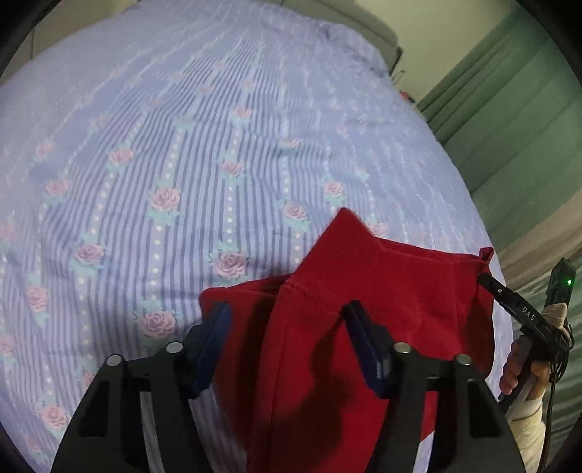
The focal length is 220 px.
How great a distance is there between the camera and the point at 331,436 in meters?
0.090

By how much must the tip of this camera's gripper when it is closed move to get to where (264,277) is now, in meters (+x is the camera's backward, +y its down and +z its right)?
(-0.016, -0.015, -0.015)

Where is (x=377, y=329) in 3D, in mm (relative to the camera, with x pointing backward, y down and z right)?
(-85, 35, 38)

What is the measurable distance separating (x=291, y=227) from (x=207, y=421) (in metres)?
0.148

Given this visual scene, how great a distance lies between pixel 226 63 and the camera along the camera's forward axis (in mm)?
250

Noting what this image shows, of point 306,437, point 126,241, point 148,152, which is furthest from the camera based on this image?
point 148,152

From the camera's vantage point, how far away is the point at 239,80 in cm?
23.5

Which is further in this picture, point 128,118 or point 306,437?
point 128,118

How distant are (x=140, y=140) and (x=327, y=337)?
0.202 metres

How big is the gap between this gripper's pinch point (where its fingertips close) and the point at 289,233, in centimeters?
5.9

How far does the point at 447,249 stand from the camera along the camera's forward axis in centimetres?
29.5

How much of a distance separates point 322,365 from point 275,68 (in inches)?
16.81

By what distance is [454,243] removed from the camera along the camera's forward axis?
322mm

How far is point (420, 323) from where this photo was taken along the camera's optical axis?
16.8 cm

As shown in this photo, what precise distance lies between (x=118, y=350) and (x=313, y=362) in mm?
110

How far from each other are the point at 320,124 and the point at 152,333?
0.283 meters

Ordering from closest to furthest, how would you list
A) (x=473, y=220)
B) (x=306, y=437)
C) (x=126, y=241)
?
(x=306, y=437), (x=126, y=241), (x=473, y=220)

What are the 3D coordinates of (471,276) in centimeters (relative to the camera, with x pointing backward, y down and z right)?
(-20.2, 3.5, 22.2)

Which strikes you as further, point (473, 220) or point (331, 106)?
point (473, 220)

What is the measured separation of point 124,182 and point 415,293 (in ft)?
0.831

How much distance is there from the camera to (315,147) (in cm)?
22.7

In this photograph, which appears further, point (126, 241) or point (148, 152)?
point (148, 152)

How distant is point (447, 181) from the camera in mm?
465

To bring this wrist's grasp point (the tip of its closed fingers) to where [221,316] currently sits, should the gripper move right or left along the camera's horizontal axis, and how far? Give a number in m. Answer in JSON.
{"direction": "left", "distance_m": 0.030}

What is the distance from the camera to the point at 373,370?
6.8 cm

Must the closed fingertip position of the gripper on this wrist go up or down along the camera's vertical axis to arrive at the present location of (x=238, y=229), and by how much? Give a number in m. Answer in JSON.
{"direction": "up", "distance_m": 0.047}

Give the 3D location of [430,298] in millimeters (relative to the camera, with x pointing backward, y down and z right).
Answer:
(-177, 48, 134)
